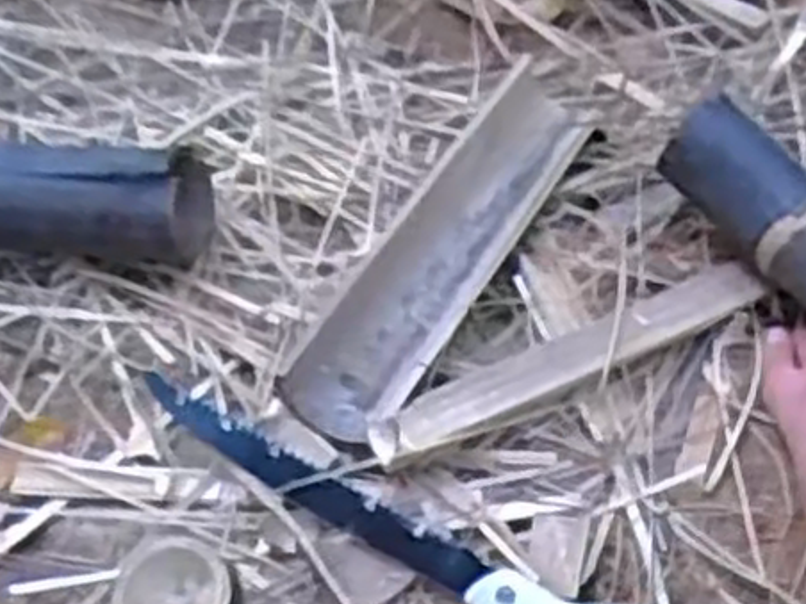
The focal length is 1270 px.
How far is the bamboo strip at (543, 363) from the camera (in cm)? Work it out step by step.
Edge pixels: (371, 454), (754, 282)
Actual size ≈ 32.1 cm
Apparent size = √((754 - 371)² + (454 - 282)²) = 420 px
Depth = focal length × actual size / apparent size = 1270 × 32.1 / 420 = 97.1 cm
